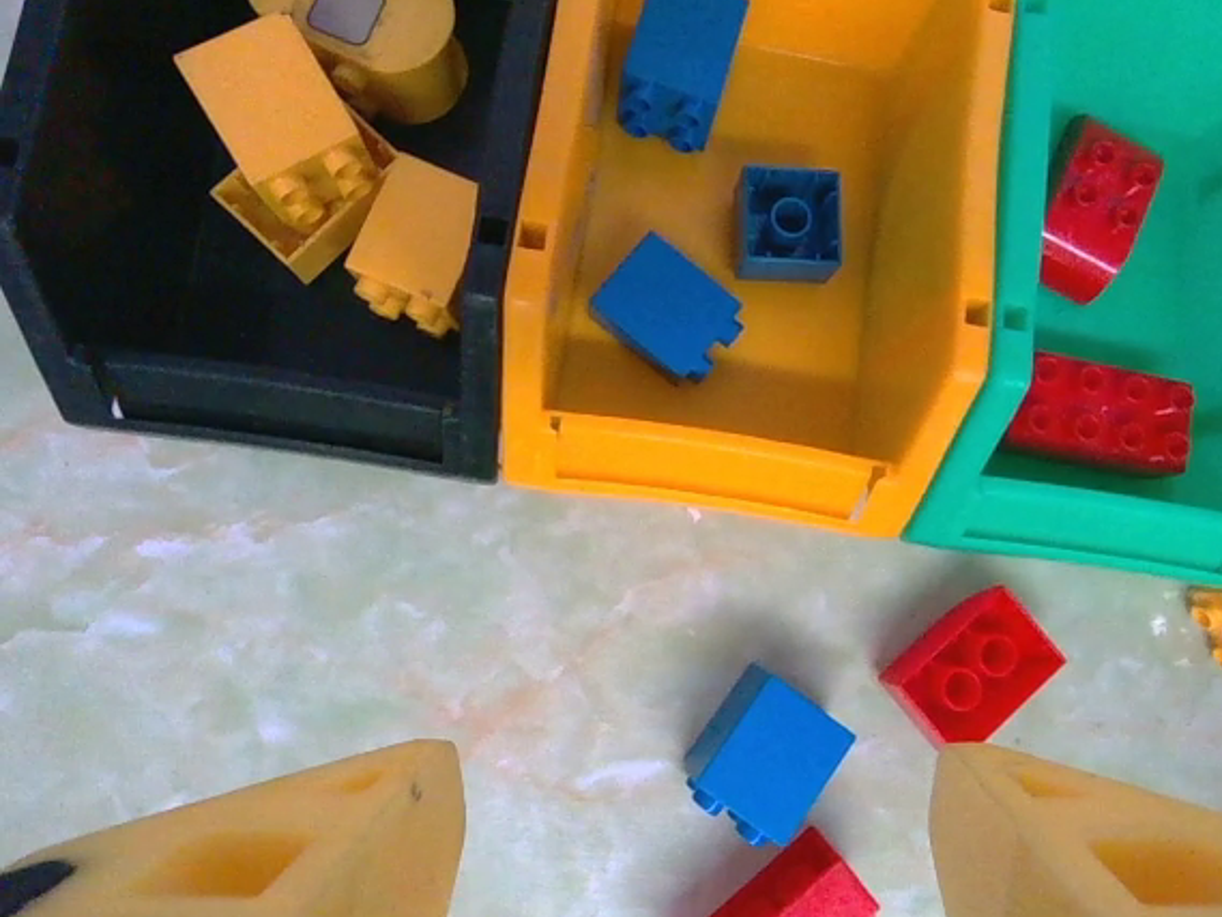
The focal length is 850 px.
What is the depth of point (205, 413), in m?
0.234
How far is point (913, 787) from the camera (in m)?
0.278
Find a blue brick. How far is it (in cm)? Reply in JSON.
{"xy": [767, 754], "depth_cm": 24.3}
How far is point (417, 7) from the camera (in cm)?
25.2
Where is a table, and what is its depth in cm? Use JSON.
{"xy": [325, 641], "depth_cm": 26.2}
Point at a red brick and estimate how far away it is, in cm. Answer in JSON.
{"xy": [971, 664], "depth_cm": 26.5}
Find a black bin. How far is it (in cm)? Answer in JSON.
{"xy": [65, 275], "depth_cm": 21.0}
